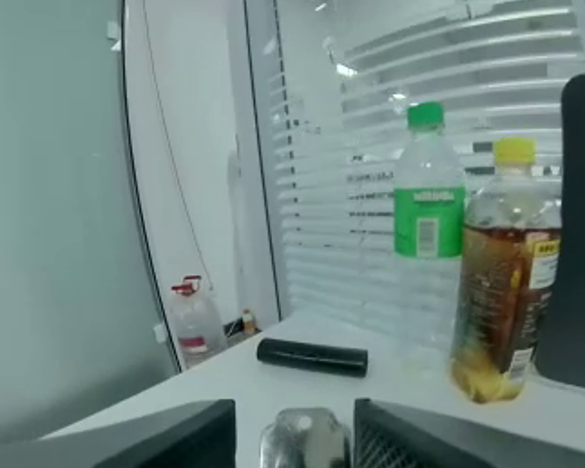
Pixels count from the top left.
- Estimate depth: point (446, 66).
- Approximately 24.6 cm.
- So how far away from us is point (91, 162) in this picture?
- Approximately 98.6 cm.
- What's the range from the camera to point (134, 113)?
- Approximately 117.4 cm.
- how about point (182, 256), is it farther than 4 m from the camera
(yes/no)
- No.
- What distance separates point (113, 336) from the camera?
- Approximately 102.3 cm.
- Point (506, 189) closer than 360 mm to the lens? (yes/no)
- Yes.
